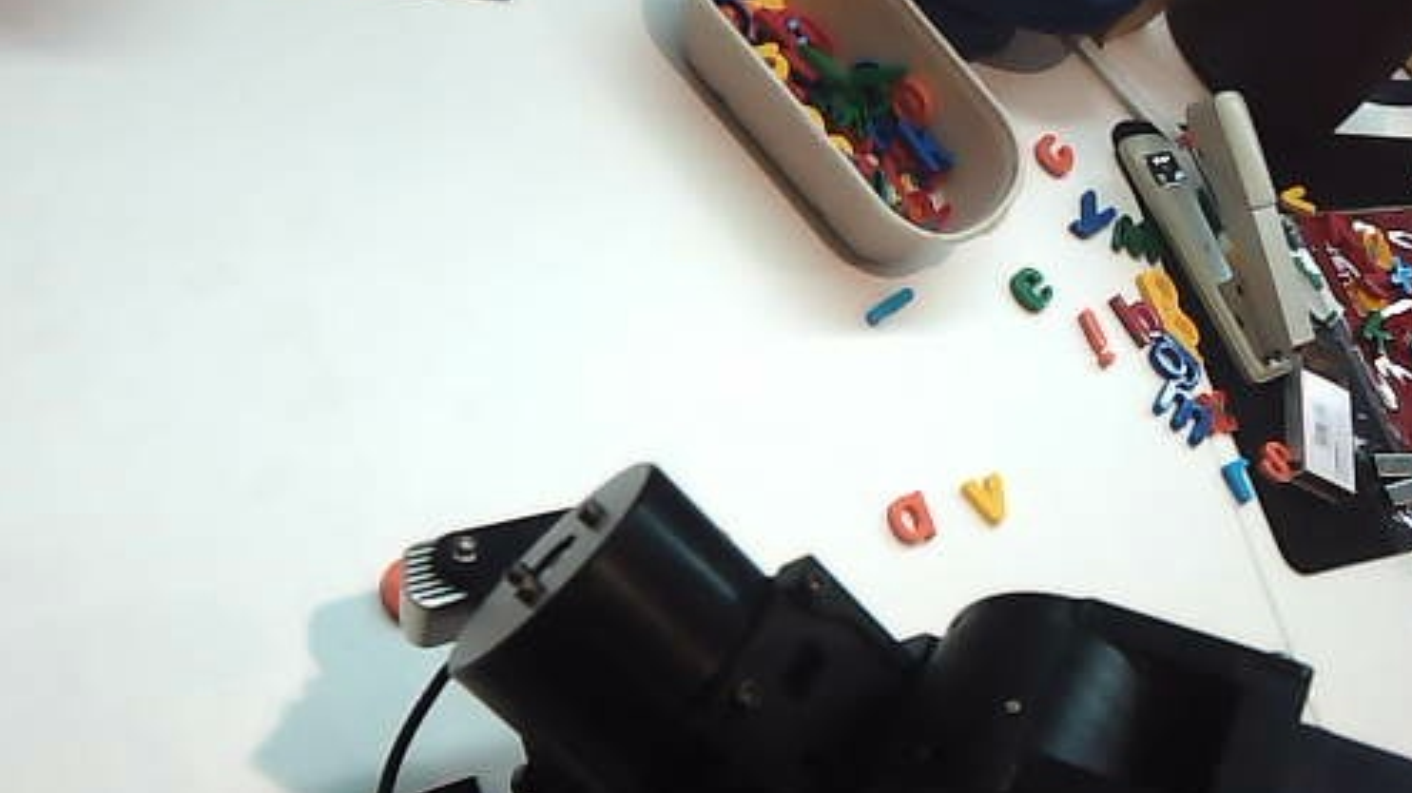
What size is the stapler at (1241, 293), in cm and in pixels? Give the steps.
Physical size ≈ 13.7 cm
Endpoints: (1189, 151), (1272, 378)
Apparent size = √((1272 − 1189)² + (378 − 151)²) = 242 px
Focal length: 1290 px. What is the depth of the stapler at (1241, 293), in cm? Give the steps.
Depth = focal length × physical size / apparent size = 1290 × 13.7 / 242 = 73.0 cm
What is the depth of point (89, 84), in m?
0.48
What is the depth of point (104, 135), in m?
0.47
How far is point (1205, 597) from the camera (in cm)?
65.8
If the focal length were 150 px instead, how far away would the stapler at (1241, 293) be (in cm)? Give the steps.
Depth = focal length × physical size / apparent size = 150 × 13.7 / 242 = 8.5 cm
